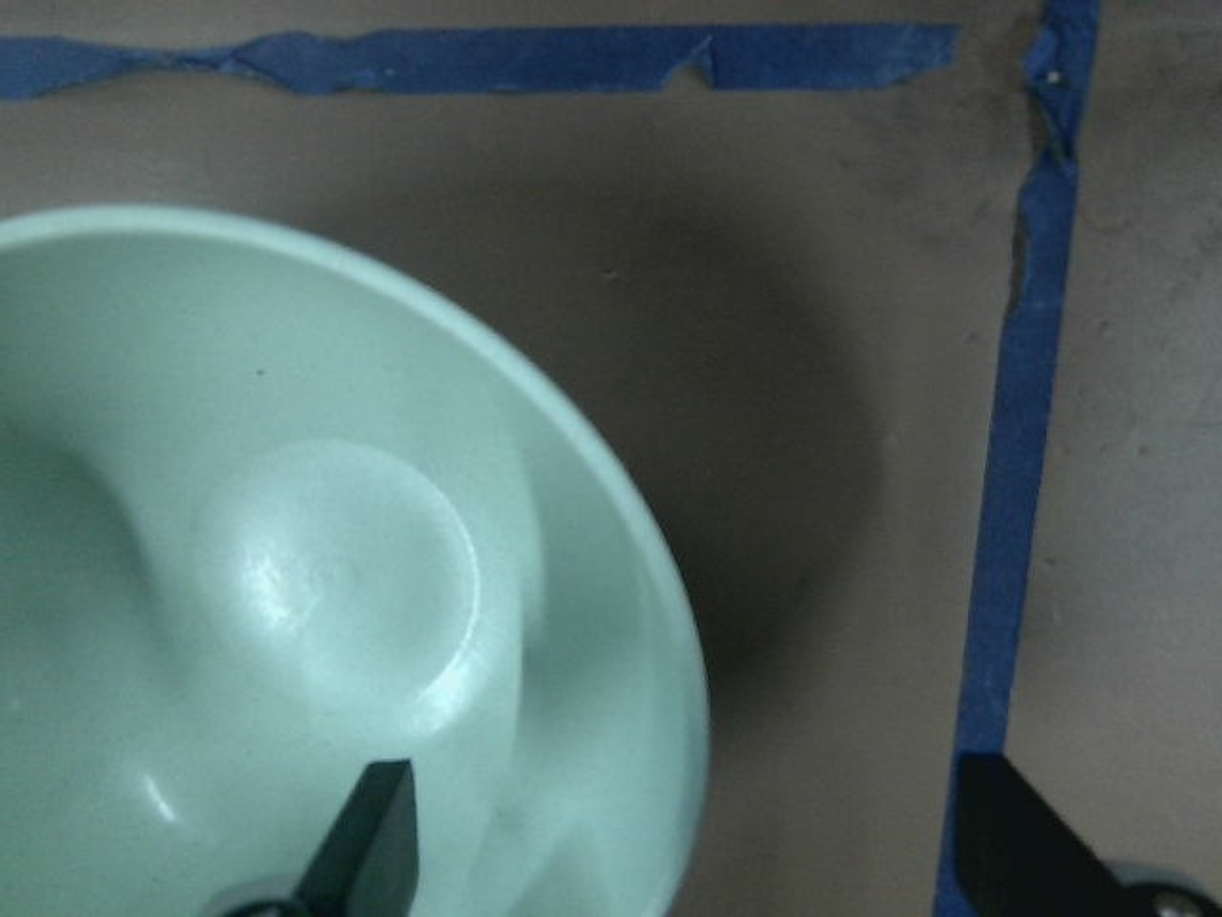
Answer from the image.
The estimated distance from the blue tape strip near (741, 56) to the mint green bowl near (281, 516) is 113 mm.
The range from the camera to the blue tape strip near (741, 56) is 141 mm.
